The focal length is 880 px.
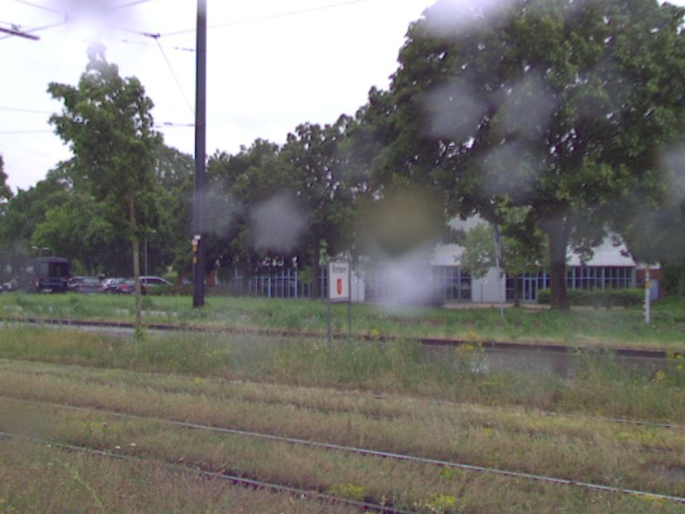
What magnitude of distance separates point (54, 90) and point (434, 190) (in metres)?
16.9

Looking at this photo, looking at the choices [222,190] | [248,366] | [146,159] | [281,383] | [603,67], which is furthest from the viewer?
[222,190]

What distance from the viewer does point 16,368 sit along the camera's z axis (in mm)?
13888

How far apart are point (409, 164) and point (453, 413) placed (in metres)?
25.3

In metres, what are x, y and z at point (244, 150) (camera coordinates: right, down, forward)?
(-6.35, -6.62, 55.58)

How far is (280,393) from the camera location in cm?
1109

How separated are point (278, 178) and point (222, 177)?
998 centimetres

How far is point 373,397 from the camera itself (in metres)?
10.7

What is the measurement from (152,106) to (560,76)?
14455 mm

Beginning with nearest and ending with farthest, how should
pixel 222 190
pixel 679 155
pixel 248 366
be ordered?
1. pixel 248 366
2. pixel 679 155
3. pixel 222 190

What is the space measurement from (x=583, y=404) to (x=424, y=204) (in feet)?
69.5

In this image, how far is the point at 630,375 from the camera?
10322mm

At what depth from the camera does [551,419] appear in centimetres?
913

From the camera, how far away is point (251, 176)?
45.0 m

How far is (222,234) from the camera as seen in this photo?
166 feet

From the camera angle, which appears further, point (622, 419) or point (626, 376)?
point (626, 376)

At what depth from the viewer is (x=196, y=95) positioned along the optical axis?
30.6 meters

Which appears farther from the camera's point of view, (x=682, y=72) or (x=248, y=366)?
(x=682, y=72)

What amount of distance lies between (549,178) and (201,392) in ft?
62.6

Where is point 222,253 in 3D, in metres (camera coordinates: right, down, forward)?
(-7.32, -0.20, 52.29)

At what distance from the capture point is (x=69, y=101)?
16865 millimetres

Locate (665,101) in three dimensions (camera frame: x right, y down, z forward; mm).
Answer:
(10605, -5021, 30560)

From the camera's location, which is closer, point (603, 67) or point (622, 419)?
point (622, 419)
